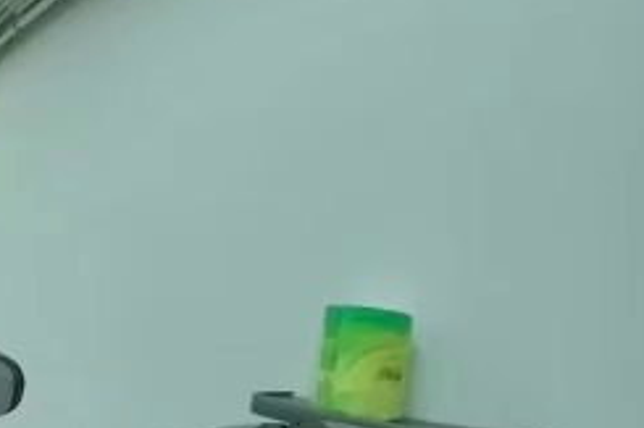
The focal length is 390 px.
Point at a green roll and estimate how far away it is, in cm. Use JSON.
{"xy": [366, 342], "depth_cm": 36.4}
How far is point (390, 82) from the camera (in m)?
0.567
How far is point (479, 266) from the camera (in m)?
0.421
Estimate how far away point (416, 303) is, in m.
0.442
